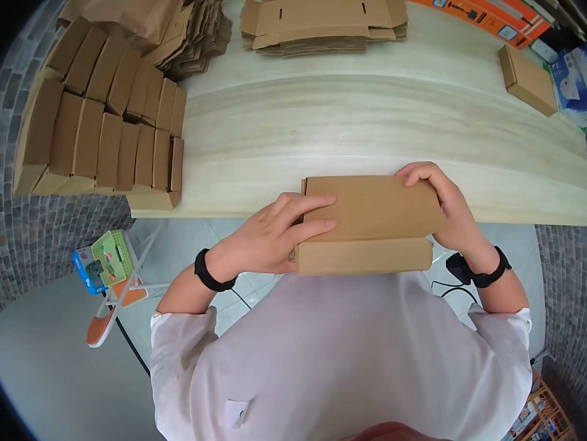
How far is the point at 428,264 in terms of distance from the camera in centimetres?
20.9

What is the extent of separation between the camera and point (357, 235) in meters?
0.237

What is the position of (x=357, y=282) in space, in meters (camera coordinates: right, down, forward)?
(0.080, 0.078, 0.267)

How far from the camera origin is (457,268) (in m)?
0.295

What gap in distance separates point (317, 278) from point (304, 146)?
0.655ft

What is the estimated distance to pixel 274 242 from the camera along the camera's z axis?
0.276 metres

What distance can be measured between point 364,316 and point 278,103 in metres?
0.334

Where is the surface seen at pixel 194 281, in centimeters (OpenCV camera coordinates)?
(-15.4, 9.4, 31.9)

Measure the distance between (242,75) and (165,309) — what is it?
0.430m

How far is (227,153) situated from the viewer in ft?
1.232

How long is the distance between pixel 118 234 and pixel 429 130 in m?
1.232

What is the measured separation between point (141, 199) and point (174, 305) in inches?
8.78

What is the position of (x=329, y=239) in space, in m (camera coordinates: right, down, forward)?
(0.039, 0.021, 0.244)

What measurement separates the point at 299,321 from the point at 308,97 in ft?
1.059

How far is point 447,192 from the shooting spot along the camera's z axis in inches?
9.11

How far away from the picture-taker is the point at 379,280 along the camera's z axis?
0.263 metres

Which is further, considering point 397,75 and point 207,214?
point 207,214

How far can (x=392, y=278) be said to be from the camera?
26.3 cm

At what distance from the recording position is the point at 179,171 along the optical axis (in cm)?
39.0
